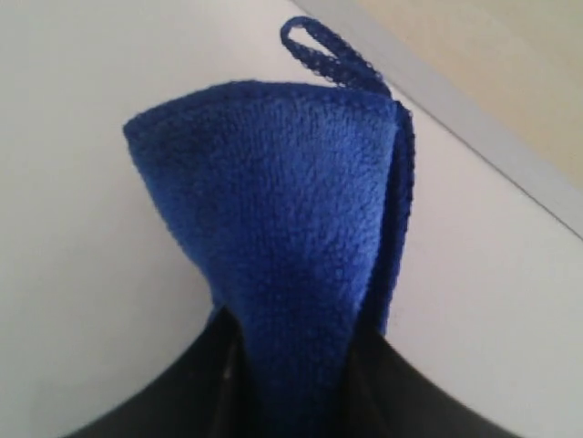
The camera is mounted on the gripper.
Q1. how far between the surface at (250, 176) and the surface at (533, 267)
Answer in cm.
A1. 12

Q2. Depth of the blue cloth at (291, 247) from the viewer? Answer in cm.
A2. 8

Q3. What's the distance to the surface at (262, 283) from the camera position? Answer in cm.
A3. 8

